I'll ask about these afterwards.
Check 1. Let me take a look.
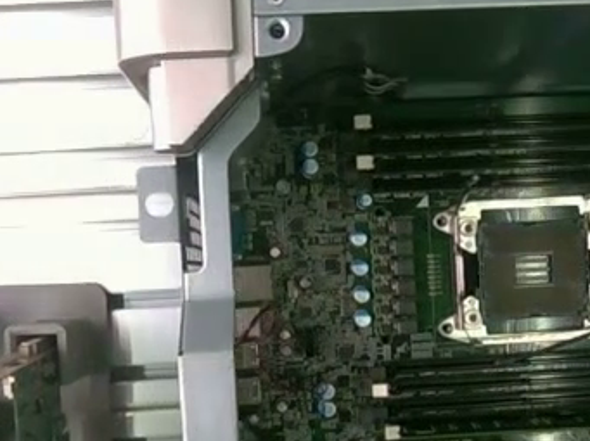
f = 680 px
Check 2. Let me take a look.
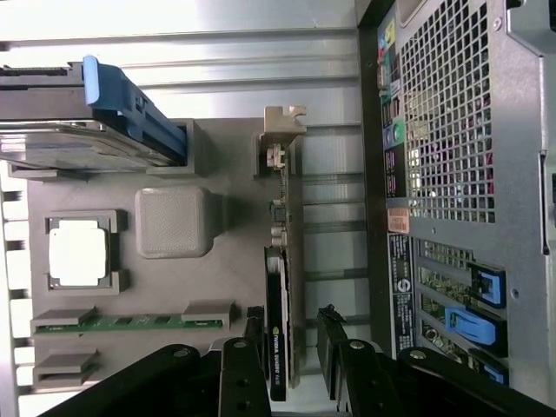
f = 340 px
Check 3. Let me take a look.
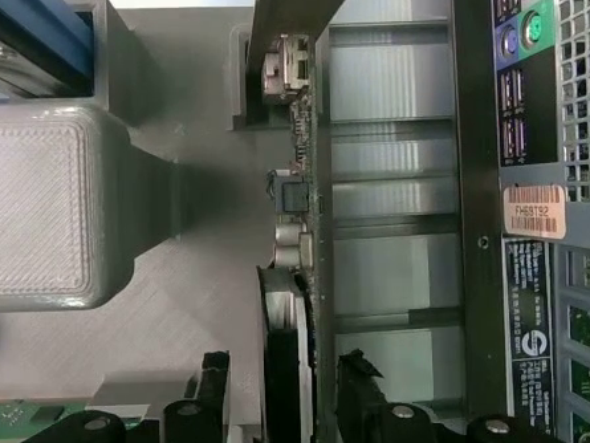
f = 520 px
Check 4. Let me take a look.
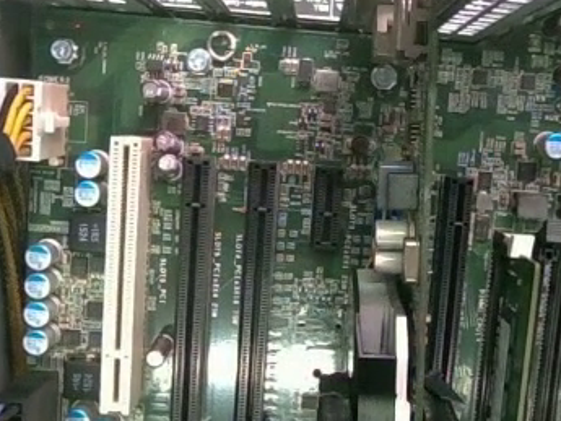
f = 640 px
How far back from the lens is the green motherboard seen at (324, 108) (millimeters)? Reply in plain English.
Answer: The distance between the lens and the green motherboard seen at (324, 108) is 204 mm.
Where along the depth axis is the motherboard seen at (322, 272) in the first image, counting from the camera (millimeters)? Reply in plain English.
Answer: The picture puts the motherboard seen at (322, 272) in the first image at a depth of 354 mm.
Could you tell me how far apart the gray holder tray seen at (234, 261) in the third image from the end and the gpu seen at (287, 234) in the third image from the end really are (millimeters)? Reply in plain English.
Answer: The direct distance between the gray holder tray seen at (234, 261) in the third image from the end and the gpu seen at (287, 234) in the third image from the end works out to 90 mm.
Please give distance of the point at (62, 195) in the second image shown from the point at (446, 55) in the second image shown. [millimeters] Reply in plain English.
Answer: The distance separating the point at (62, 195) in the second image shown and the point at (446, 55) in the second image shown is roughly 282 mm.
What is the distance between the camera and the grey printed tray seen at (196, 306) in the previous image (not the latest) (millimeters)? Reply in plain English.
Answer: The grey printed tray seen at (196, 306) in the previous image (not the latest) sits 211 mm from the camera.
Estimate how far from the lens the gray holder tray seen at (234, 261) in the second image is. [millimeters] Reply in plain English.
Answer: Along the camera's viewing axis, the gray holder tray seen at (234, 261) in the second image is 277 mm out.
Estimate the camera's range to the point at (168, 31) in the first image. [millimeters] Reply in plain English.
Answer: From where the picture was taken, the point at (168, 31) in the first image is about 209 mm away.
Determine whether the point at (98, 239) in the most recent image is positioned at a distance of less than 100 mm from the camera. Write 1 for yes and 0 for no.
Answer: 0
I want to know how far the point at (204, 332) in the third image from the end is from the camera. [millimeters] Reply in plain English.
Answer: The camera is separated from the point at (204, 332) in the third image from the end by 272 mm.
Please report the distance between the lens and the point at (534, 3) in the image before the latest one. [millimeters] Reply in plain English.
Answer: The camera depth at the point at (534, 3) in the image before the latest one is 174 mm.
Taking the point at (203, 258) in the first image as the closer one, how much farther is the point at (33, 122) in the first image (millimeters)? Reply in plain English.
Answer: The extra depth of the point at (33, 122) in the first image over the point at (203, 258) in the first image is 159 mm.
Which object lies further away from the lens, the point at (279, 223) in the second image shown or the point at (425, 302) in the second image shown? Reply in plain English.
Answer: Ranking the point at (279, 223) in the second image shown and the point at (425, 302) in the second image shown by depth, the farther comes out as the point at (425, 302) in the second image shown.
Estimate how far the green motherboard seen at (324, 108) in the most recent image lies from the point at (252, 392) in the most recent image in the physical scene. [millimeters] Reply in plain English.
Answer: The segment joining the point at (252, 392) in the most recent image and the green motherboard seen at (324, 108) in the most recent image has a length of 96 mm.
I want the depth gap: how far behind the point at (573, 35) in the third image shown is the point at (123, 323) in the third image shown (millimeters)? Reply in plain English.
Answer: From the camera, the point at (123, 323) in the third image shown is more distant than the point at (573, 35) in the third image shown by 50 mm.
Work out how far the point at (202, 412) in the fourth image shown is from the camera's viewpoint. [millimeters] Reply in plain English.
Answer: Measured from the camera, the point at (202, 412) in the fourth image shown is 216 mm away.
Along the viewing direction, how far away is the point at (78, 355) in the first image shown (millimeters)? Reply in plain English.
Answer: From the lens, the point at (78, 355) in the first image shown is about 339 mm away.
